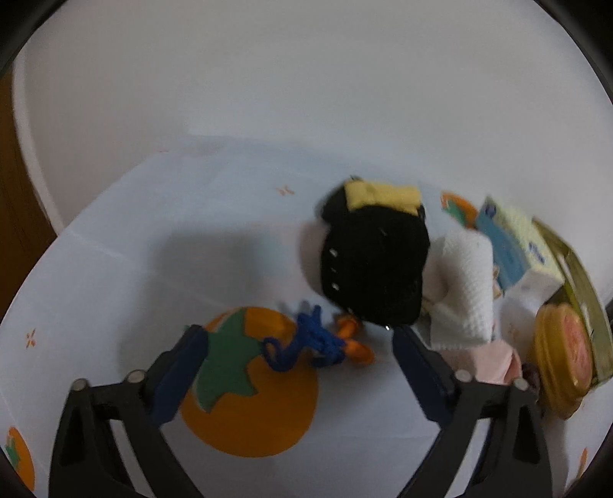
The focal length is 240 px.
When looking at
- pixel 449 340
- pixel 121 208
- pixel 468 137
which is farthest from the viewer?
pixel 468 137

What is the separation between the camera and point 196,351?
92 millimetres

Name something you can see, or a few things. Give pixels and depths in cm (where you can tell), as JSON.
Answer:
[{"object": "black plush", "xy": [374, 264]}, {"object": "yellow cloth", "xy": [383, 195], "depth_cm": 20.4}, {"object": "blue-and-orange yarn trinket", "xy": [318, 345], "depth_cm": 12.2}]

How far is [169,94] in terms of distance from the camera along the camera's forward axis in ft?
1.07

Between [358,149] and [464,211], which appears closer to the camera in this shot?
[464,211]

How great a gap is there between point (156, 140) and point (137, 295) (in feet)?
1.43

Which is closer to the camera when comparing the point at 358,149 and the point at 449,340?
the point at 449,340

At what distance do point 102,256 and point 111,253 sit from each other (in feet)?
0.03

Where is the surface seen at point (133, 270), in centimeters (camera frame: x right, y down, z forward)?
(-12.6, 1.1, 14.9)

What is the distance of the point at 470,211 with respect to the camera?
27.9 cm

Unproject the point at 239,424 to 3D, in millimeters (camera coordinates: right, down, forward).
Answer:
(-30, 82, 93)

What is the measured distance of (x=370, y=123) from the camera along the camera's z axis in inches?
11.89

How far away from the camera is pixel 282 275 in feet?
0.54

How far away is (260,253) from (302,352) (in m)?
0.08

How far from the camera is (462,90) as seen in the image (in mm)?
212

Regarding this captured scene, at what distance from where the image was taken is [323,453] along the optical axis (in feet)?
0.29

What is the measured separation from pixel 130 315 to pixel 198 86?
390 mm

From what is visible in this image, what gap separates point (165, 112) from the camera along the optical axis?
0.35m
